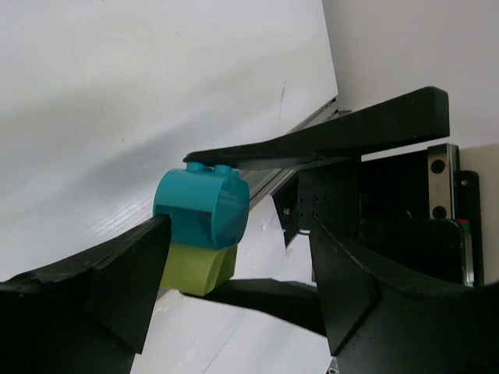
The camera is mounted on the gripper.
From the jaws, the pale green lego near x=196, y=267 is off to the left as seen in the photo.
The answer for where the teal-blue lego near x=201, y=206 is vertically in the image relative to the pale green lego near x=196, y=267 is up.
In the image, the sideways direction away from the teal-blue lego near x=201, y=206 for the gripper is right.
